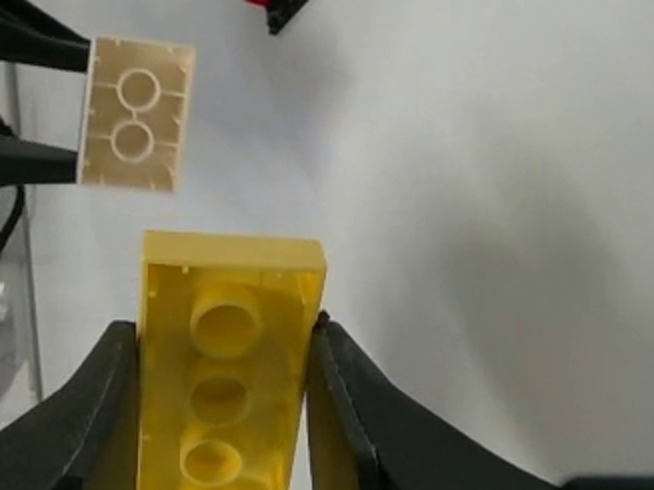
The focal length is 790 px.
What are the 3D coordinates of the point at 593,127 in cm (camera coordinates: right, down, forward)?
(6.5, -2.9, 20.1)

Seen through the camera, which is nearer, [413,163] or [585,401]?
[585,401]

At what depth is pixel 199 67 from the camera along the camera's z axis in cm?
38.2

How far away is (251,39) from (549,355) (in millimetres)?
203

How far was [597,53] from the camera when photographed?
7.97 inches

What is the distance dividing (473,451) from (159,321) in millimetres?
66

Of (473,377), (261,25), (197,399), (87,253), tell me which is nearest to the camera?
(197,399)

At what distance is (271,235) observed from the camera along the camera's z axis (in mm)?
313

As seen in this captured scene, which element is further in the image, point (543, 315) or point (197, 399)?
point (543, 315)

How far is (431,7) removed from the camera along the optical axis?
0.829 ft

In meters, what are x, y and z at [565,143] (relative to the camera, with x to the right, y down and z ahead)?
(0.060, -0.026, 0.207)

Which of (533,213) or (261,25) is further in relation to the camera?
(261,25)

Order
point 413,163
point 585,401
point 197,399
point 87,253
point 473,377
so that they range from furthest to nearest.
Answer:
point 87,253
point 413,163
point 473,377
point 585,401
point 197,399

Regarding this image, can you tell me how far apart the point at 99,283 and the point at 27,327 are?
0.460ft

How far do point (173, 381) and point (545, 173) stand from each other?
0.12 metres

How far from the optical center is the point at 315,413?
0.13m

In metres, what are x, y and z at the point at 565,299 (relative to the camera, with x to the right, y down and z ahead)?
(0.058, 0.013, 0.202)

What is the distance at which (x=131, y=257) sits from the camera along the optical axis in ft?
1.40

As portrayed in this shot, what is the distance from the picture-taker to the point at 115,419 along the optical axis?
9.9cm

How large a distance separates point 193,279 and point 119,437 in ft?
0.12

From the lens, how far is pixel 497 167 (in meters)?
0.22

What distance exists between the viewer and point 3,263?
1.985ft

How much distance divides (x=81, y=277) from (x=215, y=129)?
0.590 feet
